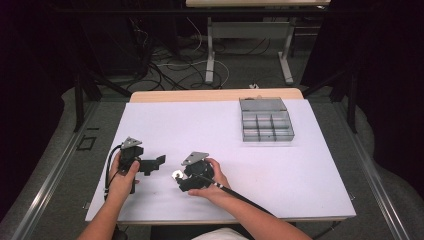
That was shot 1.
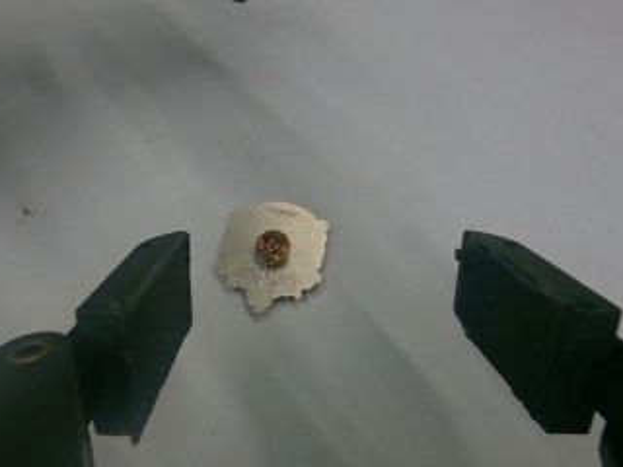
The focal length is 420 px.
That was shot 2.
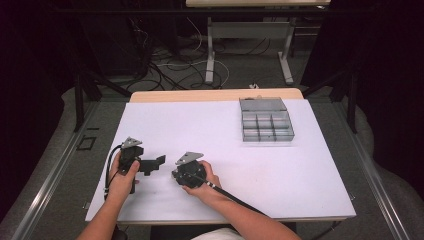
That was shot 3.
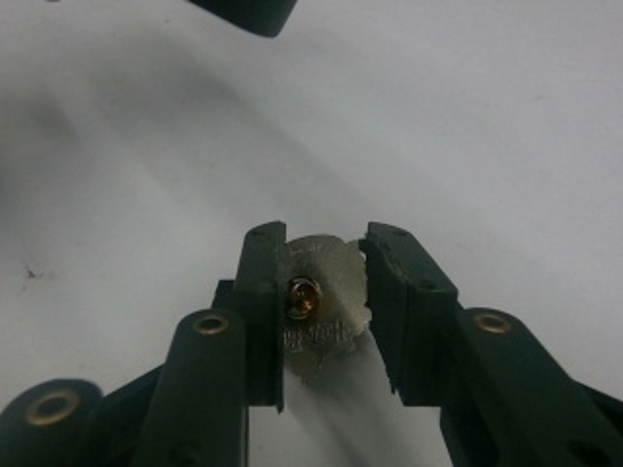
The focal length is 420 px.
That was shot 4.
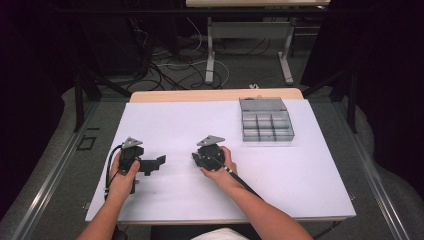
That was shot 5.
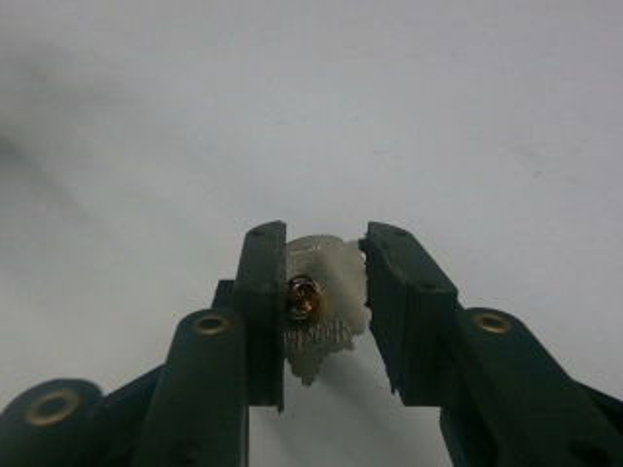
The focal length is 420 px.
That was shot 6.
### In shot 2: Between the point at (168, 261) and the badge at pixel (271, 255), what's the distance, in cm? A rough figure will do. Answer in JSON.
{"answer_cm": 5}

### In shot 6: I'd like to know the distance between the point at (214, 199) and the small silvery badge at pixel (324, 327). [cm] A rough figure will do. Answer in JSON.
{"answer_cm": 9}

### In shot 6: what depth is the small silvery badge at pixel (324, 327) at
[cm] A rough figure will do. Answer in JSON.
{"answer_cm": 9}

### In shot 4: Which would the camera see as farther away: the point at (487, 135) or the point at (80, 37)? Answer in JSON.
{"answer": "point at (80, 37)"}

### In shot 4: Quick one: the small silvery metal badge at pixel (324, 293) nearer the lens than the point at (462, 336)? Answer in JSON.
{"answer": false}

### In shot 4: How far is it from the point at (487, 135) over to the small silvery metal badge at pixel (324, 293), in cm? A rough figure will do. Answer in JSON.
{"answer_cm": 10}

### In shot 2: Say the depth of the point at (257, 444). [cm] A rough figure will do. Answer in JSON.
{"answer_cm": 11}

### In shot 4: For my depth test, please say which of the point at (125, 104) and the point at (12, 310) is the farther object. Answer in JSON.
{"answer": "point at (125, 104)"}

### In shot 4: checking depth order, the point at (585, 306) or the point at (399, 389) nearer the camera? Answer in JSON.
{"answer": "point at (399, 389)"}

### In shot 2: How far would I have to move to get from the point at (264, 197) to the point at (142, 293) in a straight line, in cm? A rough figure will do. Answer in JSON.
{"answer_cm": 9}

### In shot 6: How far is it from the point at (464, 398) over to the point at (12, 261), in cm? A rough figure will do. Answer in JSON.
{"answer_cm": 16}

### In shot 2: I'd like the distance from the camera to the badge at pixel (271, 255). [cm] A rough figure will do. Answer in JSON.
{"answer_cm": 13}

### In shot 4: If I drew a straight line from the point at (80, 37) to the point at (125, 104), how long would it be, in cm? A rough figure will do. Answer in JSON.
{"answer_cm": 6}

